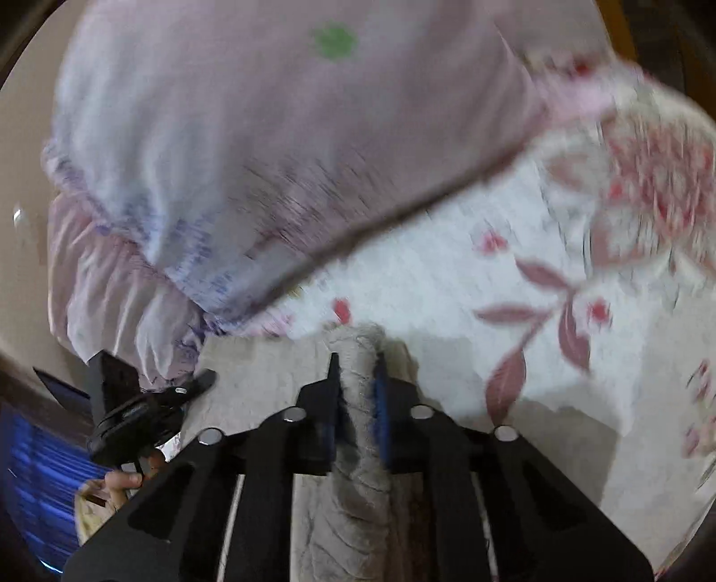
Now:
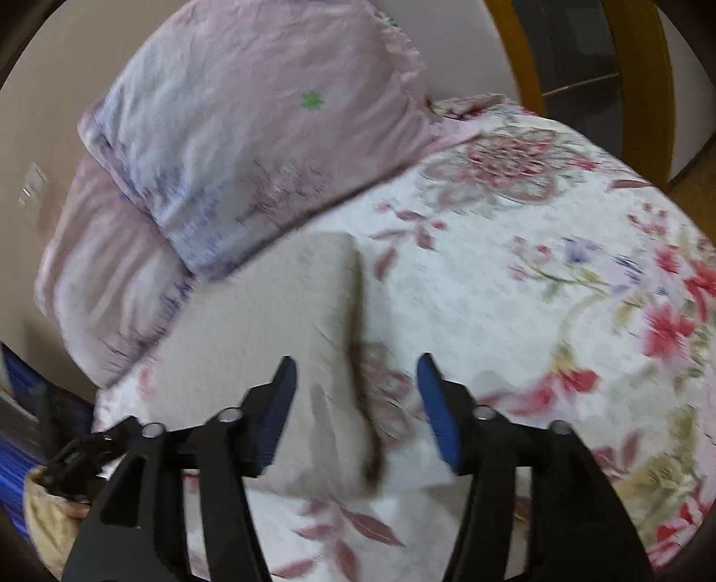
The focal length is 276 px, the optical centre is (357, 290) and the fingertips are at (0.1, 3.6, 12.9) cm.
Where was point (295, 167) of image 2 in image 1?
[322, 168]
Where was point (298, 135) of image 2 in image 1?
[319, 110]
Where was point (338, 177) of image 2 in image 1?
[404, 177]
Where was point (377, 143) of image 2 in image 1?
[471, 113]
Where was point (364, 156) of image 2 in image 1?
[450, 135]
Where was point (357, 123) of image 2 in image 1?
[433, 77]
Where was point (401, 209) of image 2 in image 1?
[526, 257]
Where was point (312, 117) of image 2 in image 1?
[339, 72]
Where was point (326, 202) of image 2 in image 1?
[387, 215]
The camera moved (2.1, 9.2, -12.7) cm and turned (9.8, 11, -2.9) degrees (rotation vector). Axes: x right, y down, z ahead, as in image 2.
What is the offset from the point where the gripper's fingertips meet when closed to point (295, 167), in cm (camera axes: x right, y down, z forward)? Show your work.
Match in image 1: (322, 168)
Lens distortion: too large to triangulate
Estimated depth ≈ 28.9 cm
Right of the camera ≈ -7.1 cm
Down from the camera ≈ -14.2 cm
Offset = (right, down, depth) - fingertips = (-7.1, -14.2, 28.9) - (0.1, 3.6, 12.9) = (-7.2, -17.8, 16.0) cm
Between the fingers? no
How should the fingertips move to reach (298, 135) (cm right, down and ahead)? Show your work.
Match in image 1: (319, 110)
Lens distortion: too large to triangulate
Estimated depth ≈ 26.4 cm
Right of the camera ≈ -6.4 cm
Down from the camera ≈ -17.1 cm
Offset = (right, down, depth) - fingertips = (-6.4, -17.1, 26.4) - (0.1, 3.6, 12.9) = (-6.5, -20.7, 13.5) cm
Between the fingers? no
